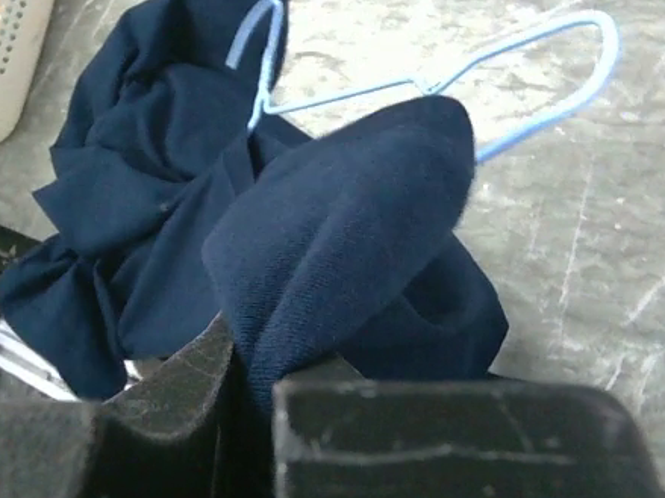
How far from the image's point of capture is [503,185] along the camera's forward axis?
370 millimetres

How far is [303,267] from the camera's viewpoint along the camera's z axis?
10.6 centimetres

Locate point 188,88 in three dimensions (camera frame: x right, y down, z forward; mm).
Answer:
(-106, -118, 427)

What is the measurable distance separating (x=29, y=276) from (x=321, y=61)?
0.275 m

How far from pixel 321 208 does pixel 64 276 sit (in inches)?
14.83

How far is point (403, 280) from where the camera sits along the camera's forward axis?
119 mm

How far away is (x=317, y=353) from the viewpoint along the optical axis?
98 mm

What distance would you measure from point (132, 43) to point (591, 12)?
12.21 inches

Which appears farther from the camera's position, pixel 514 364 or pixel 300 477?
pixel 514 364

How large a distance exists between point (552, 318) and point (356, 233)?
27.3 cm

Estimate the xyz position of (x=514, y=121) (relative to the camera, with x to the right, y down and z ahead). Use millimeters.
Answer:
(111, -79, 371)

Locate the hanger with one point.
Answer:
[503,47]

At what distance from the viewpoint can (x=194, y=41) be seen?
17.07 inches

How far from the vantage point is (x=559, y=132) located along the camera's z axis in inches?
14.21

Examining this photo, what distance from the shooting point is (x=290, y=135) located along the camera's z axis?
1.350 feet

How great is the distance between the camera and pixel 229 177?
390 millimetres

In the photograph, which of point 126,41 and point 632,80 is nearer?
point 632,80
